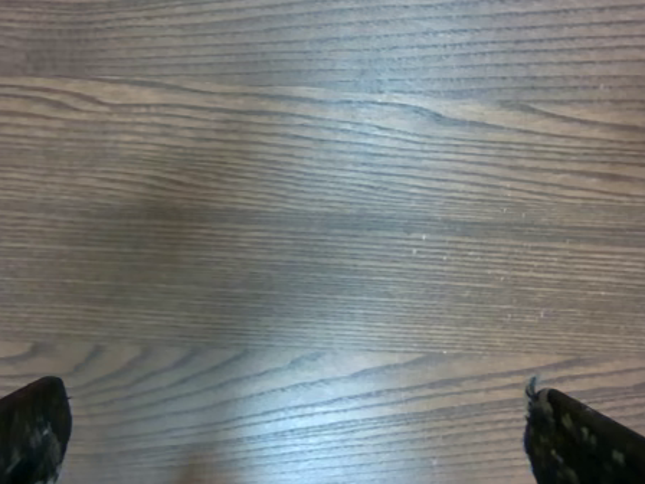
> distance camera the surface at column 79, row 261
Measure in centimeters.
28.5 cm.
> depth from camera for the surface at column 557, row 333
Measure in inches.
12.6 in.
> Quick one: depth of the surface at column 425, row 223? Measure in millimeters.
297 mm.
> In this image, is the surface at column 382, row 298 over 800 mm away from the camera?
No.
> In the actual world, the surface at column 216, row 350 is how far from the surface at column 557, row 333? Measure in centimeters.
22.9 cm.
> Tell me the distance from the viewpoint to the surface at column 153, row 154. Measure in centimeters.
27.6 cm.
